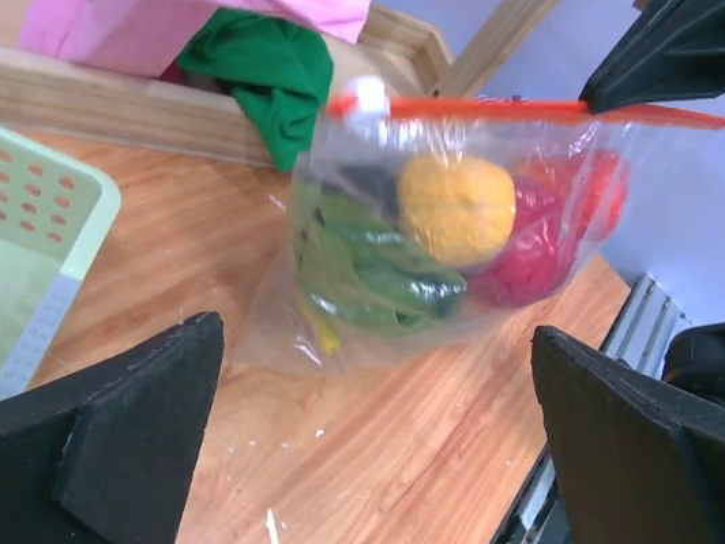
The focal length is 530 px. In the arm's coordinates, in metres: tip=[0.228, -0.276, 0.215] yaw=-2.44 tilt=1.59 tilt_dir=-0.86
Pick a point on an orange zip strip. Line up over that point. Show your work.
Orange zip strip: at (413, 107)
Where the gripper would land: (189, 512)
Error right in the picture ≈ 0.000 m
Error up in the picture ≈ 0.082 m
Picture right, in the arm's axes = (cos(yaw), sin(yaw)) = (cos(-2.44), sin(-2.44)) = (-0.764, -0.645)
Picture up, in the arm's axes = (-sin(yaw), cos(yaw)) = (0.645, -0.764)
Move = error right × picture right + error up × picture up = 0.000 × (-0.764, -0.645) + 0.082 × (0.645, -0.764) = (0.053, -0.063) m
Goal = tip + move = (0.228, -0.276) + (0.053, -0.063) = (0.281, -0.339) m
Length of the move = √(0.053² + (-0.063)²) = 0.082 m
Already lined up (within 0.02 m)? 0.082 ≥ 0.02, so no
